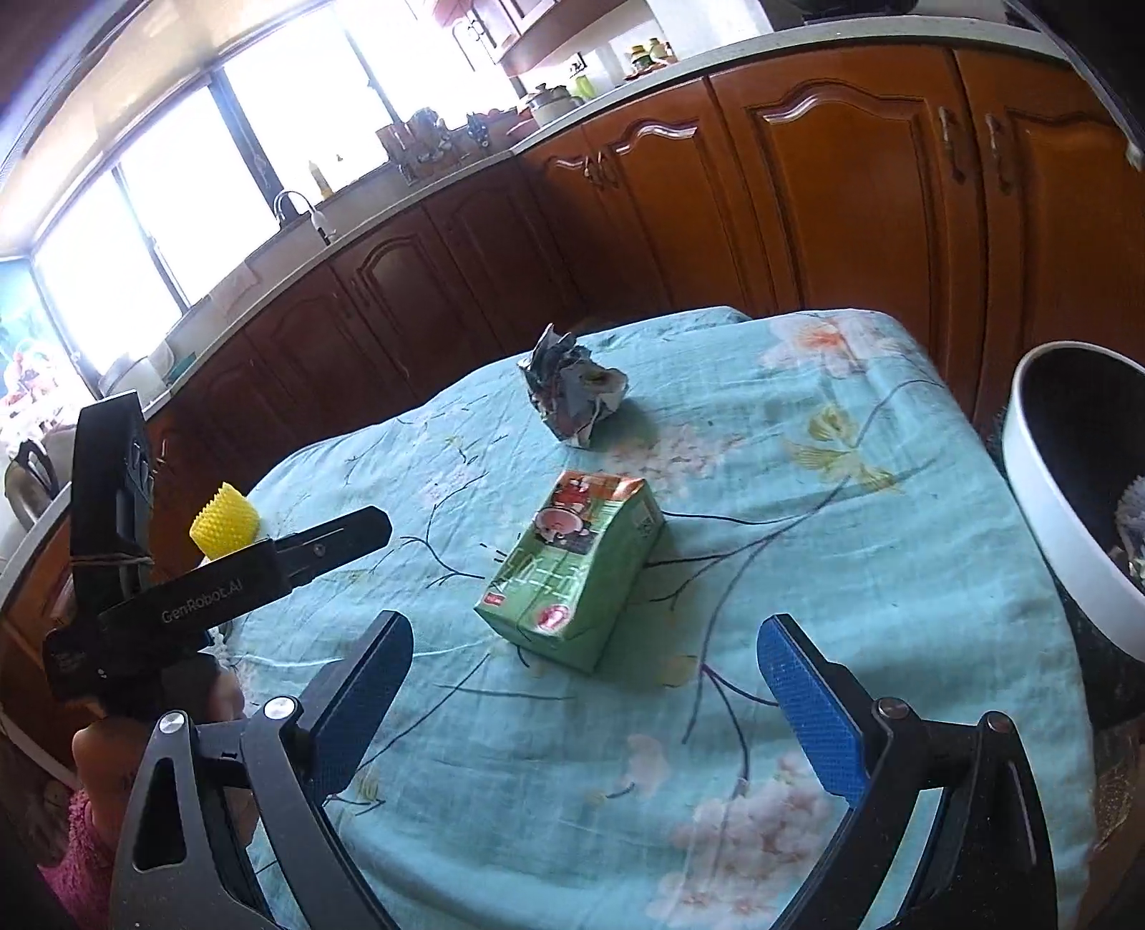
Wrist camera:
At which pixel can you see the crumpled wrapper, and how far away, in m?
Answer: (572, 386), 0.27 m
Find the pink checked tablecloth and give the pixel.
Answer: Not in this picture
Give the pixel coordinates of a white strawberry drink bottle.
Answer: No white strawberry drink bottle in view
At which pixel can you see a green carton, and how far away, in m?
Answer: (572, 564), 0.17 m
